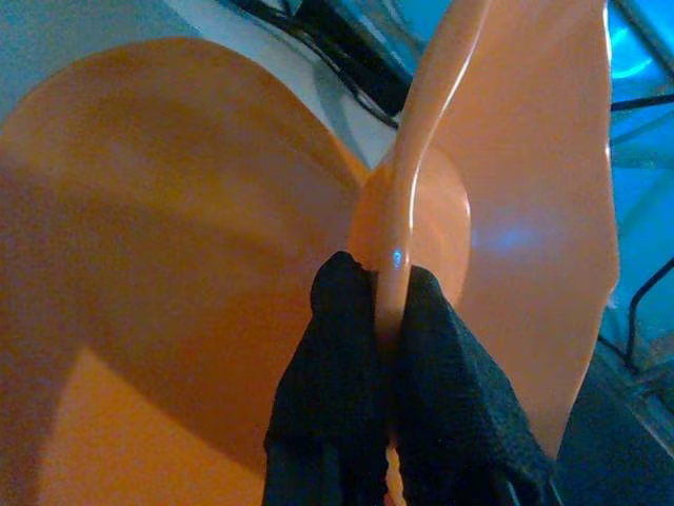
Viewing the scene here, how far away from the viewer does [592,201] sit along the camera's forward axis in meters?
0.195

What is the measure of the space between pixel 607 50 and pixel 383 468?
0.177 meters

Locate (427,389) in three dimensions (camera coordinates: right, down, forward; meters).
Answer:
(0.013, 0.020, 0.063)

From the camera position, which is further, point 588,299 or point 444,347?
point 588,299

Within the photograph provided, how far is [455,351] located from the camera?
0.065m

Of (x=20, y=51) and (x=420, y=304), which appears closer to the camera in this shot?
(x=420, y=304)

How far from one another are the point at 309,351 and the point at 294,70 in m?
0.298

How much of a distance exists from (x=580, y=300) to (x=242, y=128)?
0.576ft

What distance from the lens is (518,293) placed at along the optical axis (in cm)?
19.7

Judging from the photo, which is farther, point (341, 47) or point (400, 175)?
point (341, 47)

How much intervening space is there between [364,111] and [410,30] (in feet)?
0.403

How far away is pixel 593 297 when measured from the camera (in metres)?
0.198

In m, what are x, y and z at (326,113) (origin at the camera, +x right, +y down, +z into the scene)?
(-0.010, -0.107, 0.317)

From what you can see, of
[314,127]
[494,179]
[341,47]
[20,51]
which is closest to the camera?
[20,51]

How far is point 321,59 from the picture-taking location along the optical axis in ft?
1.198

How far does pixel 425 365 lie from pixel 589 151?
168mm

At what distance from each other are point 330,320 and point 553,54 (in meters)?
0.140

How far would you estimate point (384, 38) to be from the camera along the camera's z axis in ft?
1.400

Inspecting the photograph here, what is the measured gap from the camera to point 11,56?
14.0 centimetres

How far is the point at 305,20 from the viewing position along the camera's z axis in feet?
1.221

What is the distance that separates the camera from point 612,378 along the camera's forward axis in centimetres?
44.5

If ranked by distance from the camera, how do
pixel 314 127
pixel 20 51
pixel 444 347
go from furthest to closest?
pixel 314 127, pixel 20 51, pixel 444 347

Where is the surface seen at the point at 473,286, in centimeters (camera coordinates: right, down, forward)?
(6.2, 1.3, 19.6)
